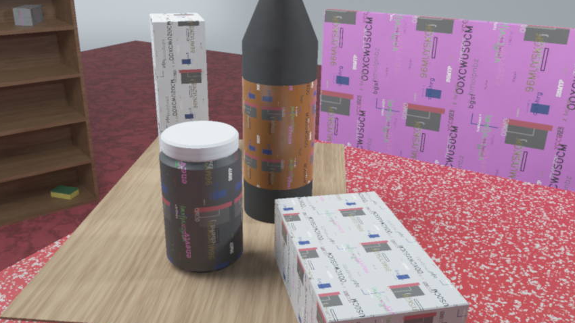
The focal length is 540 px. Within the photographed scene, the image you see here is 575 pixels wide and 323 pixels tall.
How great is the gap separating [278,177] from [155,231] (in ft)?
0.45

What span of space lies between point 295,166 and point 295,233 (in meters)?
0.13

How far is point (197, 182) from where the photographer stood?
44.7 centimetres

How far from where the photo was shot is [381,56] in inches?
38.38

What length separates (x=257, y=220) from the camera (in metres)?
0.58

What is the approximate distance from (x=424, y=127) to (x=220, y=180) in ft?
2.01

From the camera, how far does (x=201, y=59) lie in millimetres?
662

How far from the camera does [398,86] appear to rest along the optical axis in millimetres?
979

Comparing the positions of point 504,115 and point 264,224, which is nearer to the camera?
point 264,224

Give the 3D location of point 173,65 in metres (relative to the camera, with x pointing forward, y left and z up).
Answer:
(0.655, 0.138, 0.117)

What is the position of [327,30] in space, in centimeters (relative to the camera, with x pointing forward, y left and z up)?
(100.8, -7.5, 24.5)

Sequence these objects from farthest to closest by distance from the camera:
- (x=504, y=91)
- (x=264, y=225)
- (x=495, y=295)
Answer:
(x=504, y=91), (x=264, y=225), (x=495, y=295)

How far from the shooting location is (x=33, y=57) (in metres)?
2.43

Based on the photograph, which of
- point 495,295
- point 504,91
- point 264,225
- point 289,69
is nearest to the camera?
point 495,295

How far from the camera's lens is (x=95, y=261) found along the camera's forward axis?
50.2 cm

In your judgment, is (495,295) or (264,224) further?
(264,224)

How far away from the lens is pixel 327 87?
1048mm

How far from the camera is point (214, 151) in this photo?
1.455 ft

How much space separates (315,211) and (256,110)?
4.92 inches

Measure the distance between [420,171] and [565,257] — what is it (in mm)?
228

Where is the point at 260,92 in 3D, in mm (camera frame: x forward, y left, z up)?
(524, 26, 67)

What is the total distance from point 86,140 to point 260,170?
213.6cm
